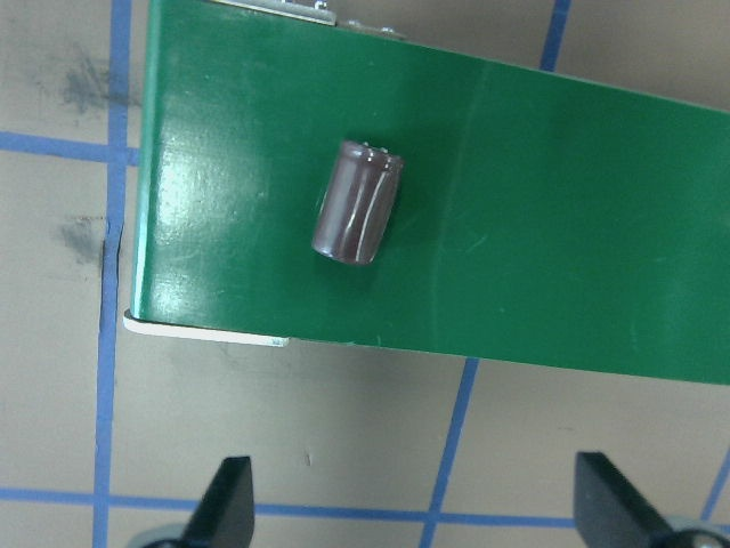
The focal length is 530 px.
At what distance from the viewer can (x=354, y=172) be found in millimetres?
227

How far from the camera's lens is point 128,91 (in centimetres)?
29.3

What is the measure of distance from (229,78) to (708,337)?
296 millimetres

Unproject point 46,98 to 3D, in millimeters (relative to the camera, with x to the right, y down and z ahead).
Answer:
(-178, -96, 288)

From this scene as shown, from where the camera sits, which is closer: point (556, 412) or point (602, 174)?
point (602, 174)

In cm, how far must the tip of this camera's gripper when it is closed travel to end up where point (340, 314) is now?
12.0

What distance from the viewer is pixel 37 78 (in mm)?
285

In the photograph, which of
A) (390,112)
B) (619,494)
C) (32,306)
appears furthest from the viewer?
(32,306)

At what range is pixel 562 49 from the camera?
0.318m

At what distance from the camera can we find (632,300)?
0.293m

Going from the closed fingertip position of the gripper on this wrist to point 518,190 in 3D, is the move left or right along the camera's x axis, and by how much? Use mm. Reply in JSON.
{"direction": "right", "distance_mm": 63}

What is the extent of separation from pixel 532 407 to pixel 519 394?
1.5 cm

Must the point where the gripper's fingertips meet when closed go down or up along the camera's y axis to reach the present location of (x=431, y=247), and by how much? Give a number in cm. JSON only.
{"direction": "up", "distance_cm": 7.2}

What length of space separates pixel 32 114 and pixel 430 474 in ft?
1.139

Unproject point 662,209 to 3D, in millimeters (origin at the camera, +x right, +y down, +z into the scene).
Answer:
(155, -34, 280)

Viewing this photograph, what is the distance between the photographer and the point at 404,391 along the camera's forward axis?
0.370 metres

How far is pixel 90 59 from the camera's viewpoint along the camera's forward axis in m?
0.286

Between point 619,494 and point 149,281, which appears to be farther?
point 149,281

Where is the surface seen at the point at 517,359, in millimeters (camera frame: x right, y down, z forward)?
(81, 47, 291)

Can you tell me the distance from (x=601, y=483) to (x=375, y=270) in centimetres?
15.9

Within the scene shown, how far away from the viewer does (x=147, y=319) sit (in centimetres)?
25.8

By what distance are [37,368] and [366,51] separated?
278 mm

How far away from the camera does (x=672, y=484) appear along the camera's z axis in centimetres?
42.9

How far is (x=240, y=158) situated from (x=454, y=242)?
0.113 metres

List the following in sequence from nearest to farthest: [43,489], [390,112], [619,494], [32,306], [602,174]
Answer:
[619,494]
[390,112]
[602,174]
[32,306]
[43,489]

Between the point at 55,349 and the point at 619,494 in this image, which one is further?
the point at 55,349

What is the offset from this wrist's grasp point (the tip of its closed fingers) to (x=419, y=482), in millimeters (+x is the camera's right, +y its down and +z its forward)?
(25, 98, 234)
